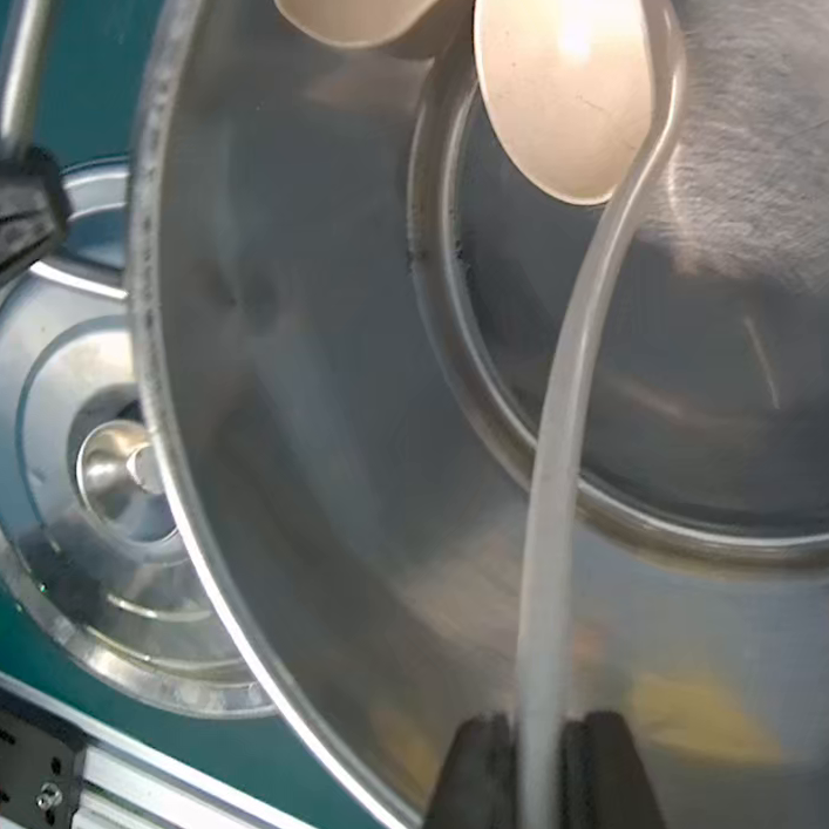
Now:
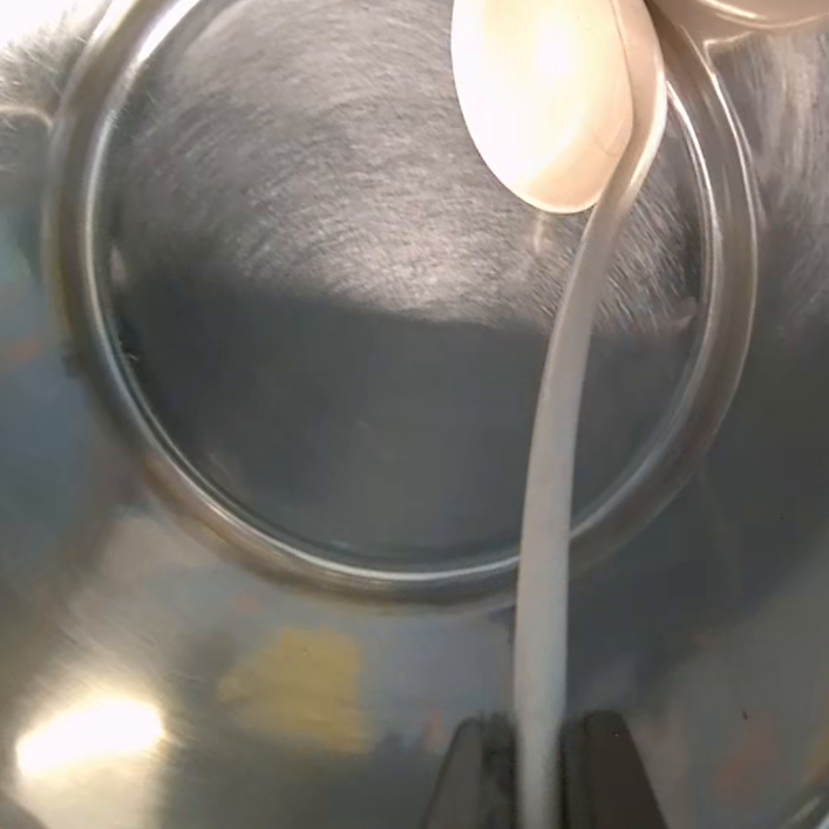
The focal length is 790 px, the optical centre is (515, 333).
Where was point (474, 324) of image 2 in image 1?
[799, 294]
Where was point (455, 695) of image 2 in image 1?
[716, 658]
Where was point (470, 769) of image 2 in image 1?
on the gripper
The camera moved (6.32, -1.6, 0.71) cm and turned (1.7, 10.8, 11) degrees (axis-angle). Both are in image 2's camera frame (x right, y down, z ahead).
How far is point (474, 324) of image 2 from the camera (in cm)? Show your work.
Same point in image 1: (799, 294)
Lens distortion: small
Corrected for the turn = (799, 294) rotated by (-1.7, -10.8, -11) degrees = (631, 282)
Disparity in x = 631 − 474 = 157 px
Pixels from centre = 631 − 515 = 116 px
Depth = (focal length × move right − pixels from centre × move ahead) / disparity = (790 × 6.32 − 116 × 0.71) / 157 = (4992.8 − 82.36) / 157 = 4910.44 / 157 = 31.3 cm
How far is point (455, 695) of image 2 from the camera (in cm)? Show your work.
Same point in image 1: (716, 658)
Lens distortion: small, but non-square pixels can throw off triangulation
Depth by eye ≈ 29.9 cm
